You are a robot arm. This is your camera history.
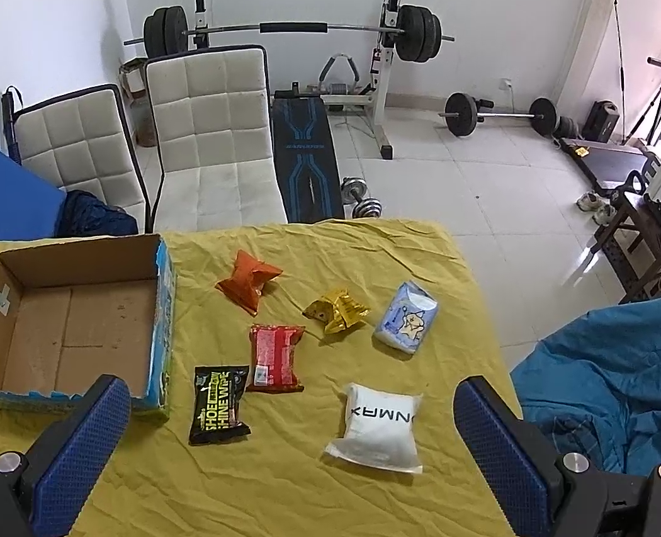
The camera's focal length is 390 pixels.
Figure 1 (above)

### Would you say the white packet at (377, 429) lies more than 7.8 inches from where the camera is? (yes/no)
yes

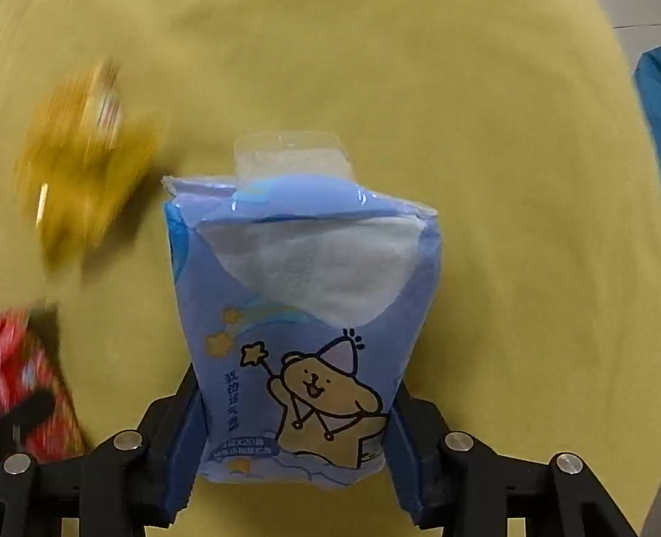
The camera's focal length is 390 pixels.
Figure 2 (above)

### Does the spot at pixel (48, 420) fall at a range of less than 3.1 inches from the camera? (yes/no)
no

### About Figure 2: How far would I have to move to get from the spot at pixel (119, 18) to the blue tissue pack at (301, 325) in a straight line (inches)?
roughly 6.3 inches

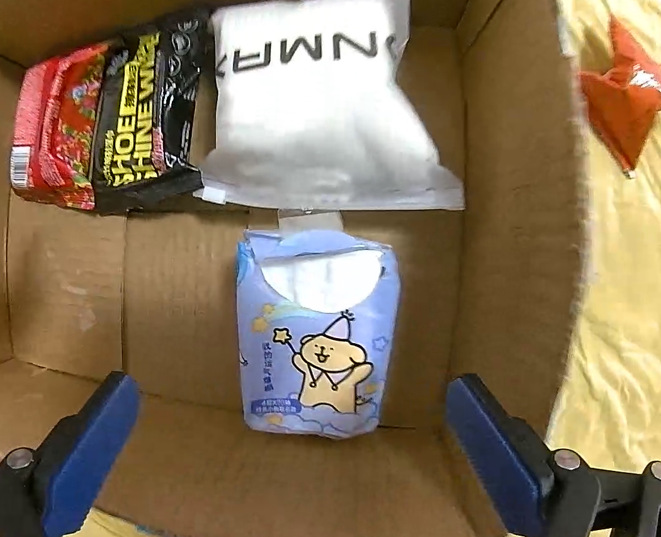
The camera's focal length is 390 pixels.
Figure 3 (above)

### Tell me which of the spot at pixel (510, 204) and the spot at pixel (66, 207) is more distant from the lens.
the spot at pixel (66, 207)

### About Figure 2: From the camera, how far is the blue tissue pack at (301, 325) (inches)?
roughly 3.4 inches

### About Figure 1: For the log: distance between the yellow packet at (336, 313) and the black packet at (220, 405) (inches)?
roughly 8.0 inches

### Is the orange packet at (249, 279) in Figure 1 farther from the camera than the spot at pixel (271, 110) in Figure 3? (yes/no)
yes

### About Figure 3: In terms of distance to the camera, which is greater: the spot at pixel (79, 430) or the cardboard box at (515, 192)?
the cardboard box at (515, 192)

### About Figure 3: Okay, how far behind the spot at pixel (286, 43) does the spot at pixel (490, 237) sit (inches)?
roughly 0.9 inches

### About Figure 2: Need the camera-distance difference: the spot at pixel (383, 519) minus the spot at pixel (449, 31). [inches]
roughly 1.8 inches

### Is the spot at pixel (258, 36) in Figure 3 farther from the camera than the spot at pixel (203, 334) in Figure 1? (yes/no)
no

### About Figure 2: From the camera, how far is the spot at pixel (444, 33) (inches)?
roughly 4.7 inches

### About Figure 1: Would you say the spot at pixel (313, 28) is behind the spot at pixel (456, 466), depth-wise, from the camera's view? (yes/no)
yes

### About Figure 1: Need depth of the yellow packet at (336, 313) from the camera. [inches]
roughly 21.6 inches

